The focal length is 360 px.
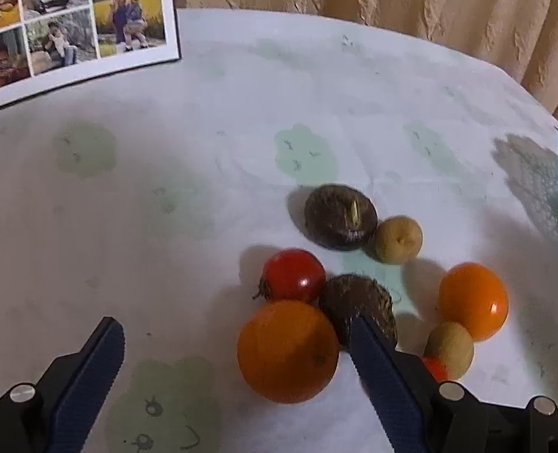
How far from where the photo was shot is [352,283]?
0.147 m

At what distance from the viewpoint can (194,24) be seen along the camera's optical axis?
14.22 inches

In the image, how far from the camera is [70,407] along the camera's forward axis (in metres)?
0.065

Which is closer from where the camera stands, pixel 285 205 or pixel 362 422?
pixel 362 422

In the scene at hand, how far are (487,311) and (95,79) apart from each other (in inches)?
13.73

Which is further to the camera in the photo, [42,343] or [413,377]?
[42,343]

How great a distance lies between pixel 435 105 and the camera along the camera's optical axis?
1.122ft

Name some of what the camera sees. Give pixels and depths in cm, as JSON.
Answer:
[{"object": "smooth orange fruit", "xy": [472, 301], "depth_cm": 14.9}, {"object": "round table", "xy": [181, 143], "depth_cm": 23.0}]

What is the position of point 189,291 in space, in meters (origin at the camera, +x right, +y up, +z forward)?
(-0.041, -0.030, 0.159)

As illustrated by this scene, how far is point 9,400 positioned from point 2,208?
163 millimetres

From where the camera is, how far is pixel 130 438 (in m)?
0.110

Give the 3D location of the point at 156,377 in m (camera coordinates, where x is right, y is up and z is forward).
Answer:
(-0.049, -0.062, 0.129)

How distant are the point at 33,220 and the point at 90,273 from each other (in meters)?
0.057

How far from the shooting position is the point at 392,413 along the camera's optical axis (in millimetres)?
82

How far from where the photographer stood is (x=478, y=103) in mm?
385

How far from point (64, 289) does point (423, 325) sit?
0.588 feet

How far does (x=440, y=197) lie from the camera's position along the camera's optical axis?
23.8 centimetres

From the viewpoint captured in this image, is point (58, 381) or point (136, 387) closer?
point (58, 381)
